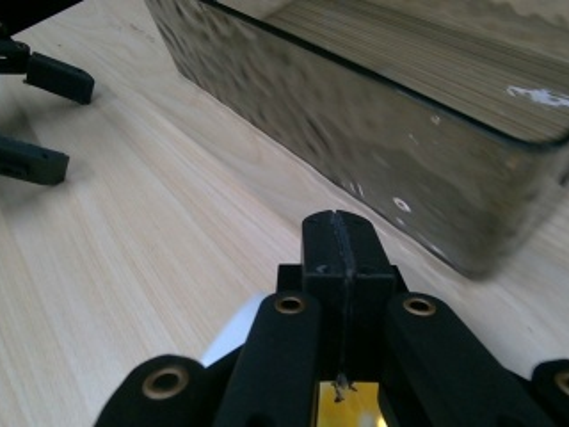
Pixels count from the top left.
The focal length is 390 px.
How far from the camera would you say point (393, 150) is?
Around 5.5 inches.
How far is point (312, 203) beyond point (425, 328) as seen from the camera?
Around 5.2 inches.
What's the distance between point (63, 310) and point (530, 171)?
Around 7.9 inches.
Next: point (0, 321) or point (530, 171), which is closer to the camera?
Point (530, 171).
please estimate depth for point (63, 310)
Around 7.3 inches.
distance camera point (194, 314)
Around 6.8 inches.
